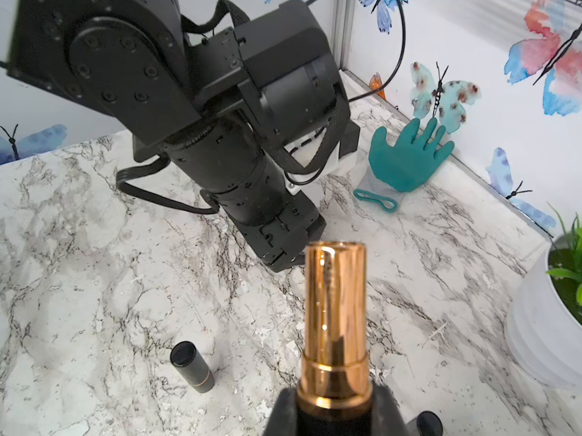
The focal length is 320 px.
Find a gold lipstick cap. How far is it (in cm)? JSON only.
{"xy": [334, 385], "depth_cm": 7.5}
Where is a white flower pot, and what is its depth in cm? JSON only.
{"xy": [556, 350], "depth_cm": 28.1}
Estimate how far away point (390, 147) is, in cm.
52.9
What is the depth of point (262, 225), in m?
0.264
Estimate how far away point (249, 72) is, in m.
0.171
